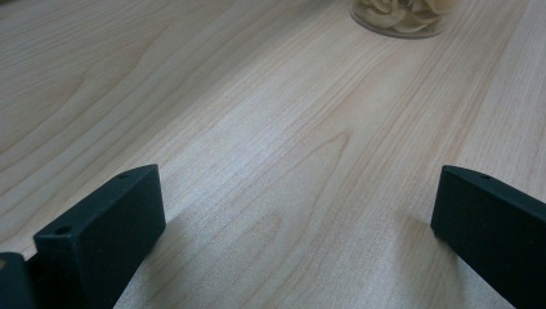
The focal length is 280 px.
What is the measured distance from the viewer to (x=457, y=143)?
143mm

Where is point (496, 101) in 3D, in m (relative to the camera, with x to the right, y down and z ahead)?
(0.131, -0.032, 0.163)

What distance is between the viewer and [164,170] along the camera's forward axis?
132 millimetres

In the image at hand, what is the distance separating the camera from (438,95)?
16.5cm

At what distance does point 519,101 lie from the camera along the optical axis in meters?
0.16

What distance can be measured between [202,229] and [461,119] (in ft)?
0.48

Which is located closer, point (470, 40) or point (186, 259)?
point (186, 259)

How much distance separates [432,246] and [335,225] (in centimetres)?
3.7

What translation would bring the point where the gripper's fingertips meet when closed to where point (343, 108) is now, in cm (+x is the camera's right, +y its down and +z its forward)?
(3.0, -3.3, 4.4)

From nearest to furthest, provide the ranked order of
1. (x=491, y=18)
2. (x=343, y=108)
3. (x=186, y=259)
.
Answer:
(x=186, y=259) → (x=343, y=108) → (x=491, y=18)

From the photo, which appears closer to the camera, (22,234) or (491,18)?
(22,234)

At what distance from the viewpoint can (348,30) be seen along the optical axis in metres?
0.21

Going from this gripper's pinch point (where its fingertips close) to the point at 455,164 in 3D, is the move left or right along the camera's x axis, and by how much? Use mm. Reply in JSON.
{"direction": "right", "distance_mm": 80}

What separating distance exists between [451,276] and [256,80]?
0.14m

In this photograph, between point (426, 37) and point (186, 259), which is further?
point (426, 37)

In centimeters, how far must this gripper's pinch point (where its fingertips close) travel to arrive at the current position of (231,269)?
4.5

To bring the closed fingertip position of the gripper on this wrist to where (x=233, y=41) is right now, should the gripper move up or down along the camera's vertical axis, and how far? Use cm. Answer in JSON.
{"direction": "up", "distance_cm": 8.8}

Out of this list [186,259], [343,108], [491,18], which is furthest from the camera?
[491,18]

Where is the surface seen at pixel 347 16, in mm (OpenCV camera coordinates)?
(59, -110, 221)

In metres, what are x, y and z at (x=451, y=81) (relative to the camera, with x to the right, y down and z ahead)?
(0.111, -0.046, 0.173)

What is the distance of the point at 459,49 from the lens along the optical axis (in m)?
0.19

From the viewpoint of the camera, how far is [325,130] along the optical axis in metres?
0.15

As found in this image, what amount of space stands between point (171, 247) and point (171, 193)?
0.099 feet

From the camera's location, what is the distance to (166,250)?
9.7 centimetres

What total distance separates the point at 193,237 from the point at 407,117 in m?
0.13

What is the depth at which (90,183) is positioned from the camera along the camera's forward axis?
0.13m

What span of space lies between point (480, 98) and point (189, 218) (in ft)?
0.57
